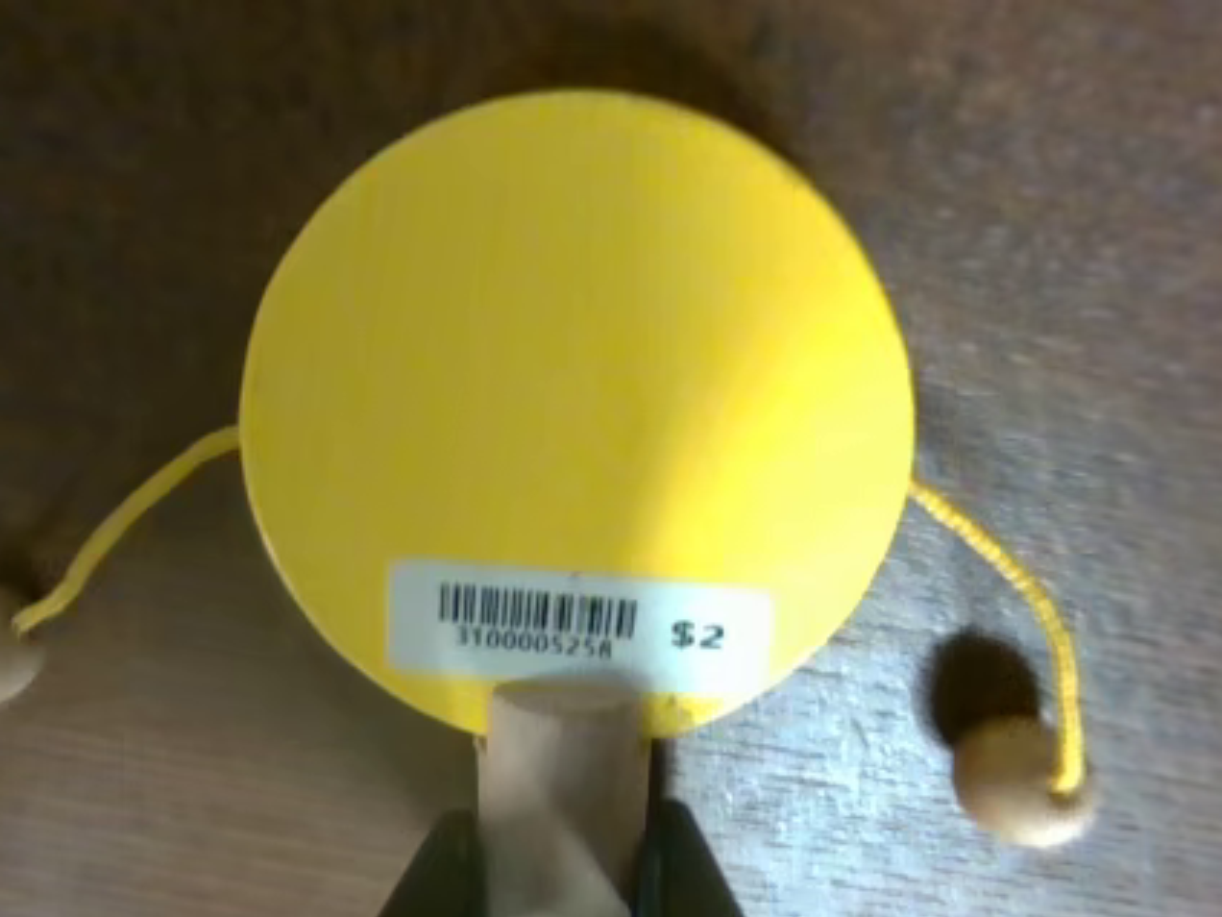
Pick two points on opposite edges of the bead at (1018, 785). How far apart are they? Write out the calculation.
Actual span: about 1.4 cm
Edge pixels: (975, 731), (1066, 843)
Apparent span = sqrt((1066 - 975)^2 + (843 - 731)^2) = 144 px
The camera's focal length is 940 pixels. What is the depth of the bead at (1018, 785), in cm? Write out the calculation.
Distance from the camera = focal length * actual span / apparent span = 940 * 1.4 / 144 = 9.1 cm
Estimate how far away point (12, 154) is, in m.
0.073
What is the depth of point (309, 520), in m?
0.073
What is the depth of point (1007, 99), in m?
0.068
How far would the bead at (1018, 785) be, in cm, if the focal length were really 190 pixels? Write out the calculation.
Distance from the camera = focal length * actual span / apparent span = 190 * 1.4 / 144 = 1.8 cm
